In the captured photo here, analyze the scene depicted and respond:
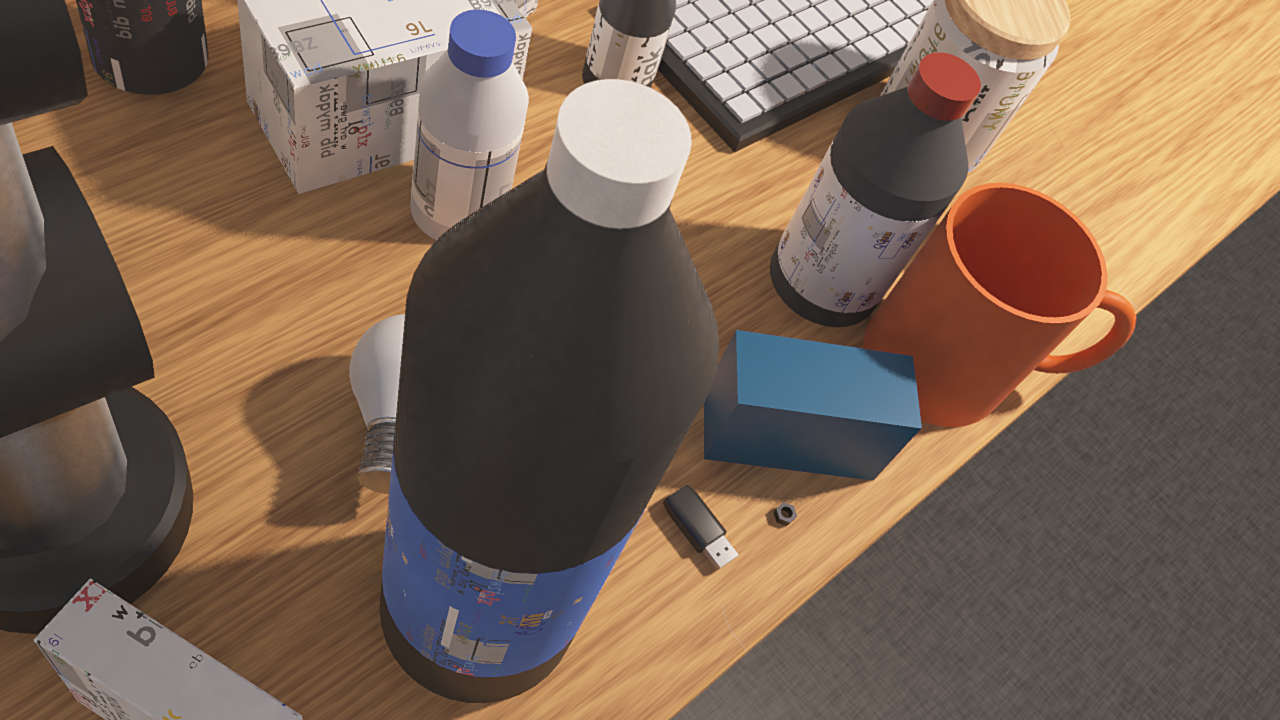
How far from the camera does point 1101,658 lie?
5.341 ft

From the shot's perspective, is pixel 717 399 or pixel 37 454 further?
pixel 717 399

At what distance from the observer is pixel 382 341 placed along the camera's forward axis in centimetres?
50.8

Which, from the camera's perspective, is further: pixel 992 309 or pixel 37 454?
pixel 992 309

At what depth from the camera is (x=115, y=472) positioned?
446 millimetres

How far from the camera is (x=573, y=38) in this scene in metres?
0.707

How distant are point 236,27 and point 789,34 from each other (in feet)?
1.104

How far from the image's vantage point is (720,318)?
0.620 meters

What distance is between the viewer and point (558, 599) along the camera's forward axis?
385mm

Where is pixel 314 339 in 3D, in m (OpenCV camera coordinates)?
(-0.160, -0.010, 0.558)

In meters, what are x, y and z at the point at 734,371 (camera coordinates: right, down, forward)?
(0.045, 0.005, 0.537)

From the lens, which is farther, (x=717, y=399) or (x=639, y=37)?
(x=639, y=37)

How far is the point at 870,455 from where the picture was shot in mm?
563

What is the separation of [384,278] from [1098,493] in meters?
1.486

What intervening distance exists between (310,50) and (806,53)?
32.0 cm

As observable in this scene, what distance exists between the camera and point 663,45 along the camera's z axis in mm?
659

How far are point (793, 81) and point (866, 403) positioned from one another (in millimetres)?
256

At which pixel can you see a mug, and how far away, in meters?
(982, 331), 0.544 meters

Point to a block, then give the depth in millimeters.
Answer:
[810,406], 531 millimeters
